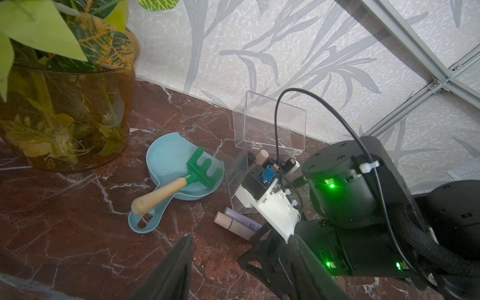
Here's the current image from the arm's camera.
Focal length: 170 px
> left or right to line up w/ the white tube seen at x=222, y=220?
left
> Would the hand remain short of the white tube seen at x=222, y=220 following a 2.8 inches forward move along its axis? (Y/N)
Y
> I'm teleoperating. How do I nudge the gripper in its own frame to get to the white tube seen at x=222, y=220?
left by 1.1 inches; down by 5.8 inches; forward by 5.8 inches
